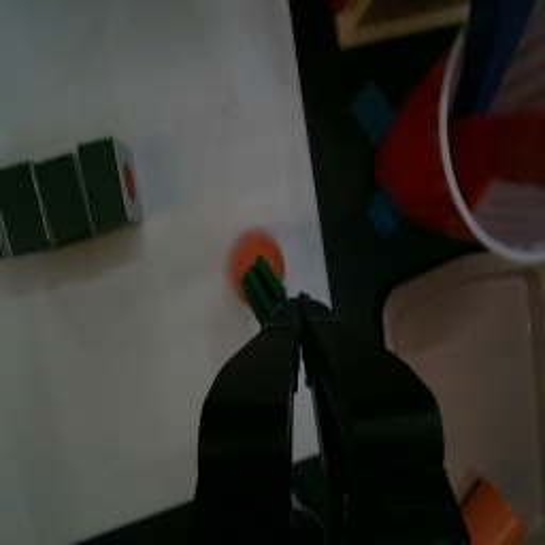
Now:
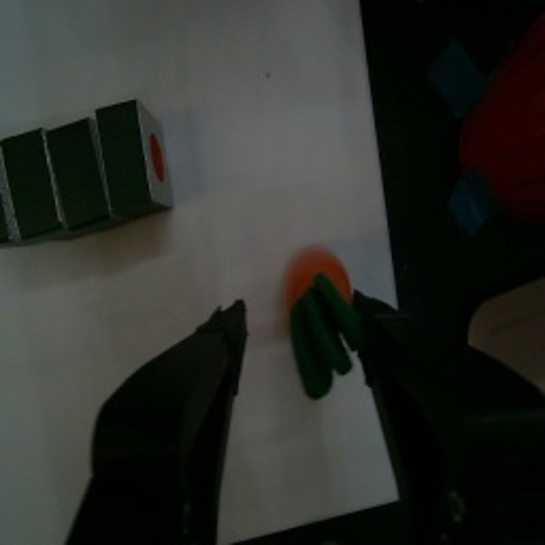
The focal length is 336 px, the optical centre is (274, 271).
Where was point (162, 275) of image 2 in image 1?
[134, 278]
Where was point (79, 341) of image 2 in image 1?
[60, 337]
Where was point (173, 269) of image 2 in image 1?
[143, 272]
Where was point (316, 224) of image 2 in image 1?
[262, 231]
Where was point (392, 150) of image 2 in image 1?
[323, 169]
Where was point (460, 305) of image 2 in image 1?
[378, 292]
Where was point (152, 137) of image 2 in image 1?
[125, 165]
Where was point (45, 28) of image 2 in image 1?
[20, 62]
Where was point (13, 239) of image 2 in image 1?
[6, 254]
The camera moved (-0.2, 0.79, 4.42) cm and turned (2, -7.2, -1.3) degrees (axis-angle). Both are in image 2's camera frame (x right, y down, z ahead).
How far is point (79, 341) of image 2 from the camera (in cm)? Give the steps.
Same point in image 1: (60, 337)
Lens distortion: small, but non-square pixels can throw off triangulation
Estimated depth ≈ 19.2 cm
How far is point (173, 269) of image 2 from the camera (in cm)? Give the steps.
Same point in image 1: (143, 272)
Lens distortion: small
Corrected for the turn = (143, 272) rotated by (-2, 7.2, 1.3) degrees = (189, 281)
Parallax in x = 189 - 173 = 16 px
Pixels from centre = 189 - 274 = -85 px
Depth = (focal length * move right - pixels from centre * move ahead) / parallax = (336 * (-0.2) - (-85) * 4.42) / 16 = (-67.2 - (-375.7)) / 16 = 308.5 / 16 = 19.3 cm
